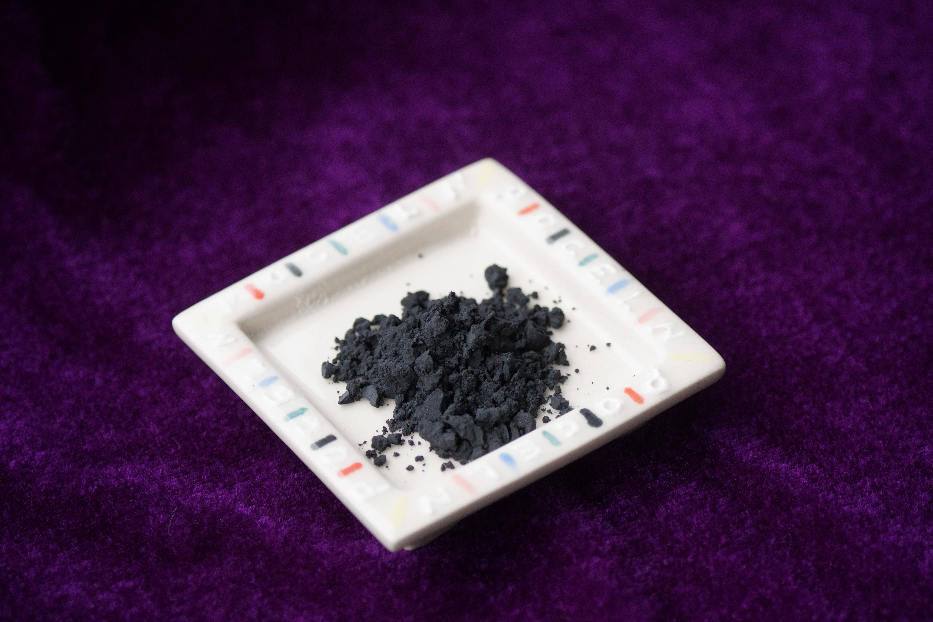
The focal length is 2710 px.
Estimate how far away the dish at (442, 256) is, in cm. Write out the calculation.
Edge pixels: (173, 321), (722, 373)
Real span ≈ 11.1 cm
Apparent span = √((722 - 173)² + (373 - 321)²) = 551 px
Depth = focal length · real span / apparent span = 2710 · 11.1 / 551 = 54.6 cm
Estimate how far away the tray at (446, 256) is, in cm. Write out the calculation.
Edge pixels: (176, 318), (722, 373)
Real span ≈ 11.0 cm
Apparent span = √((722 - 176)² + (373 - 318)²) = 549 px
Depth = focal length · real span / apparent span = 2710 · 11.0 / 549 = 54.3 cm
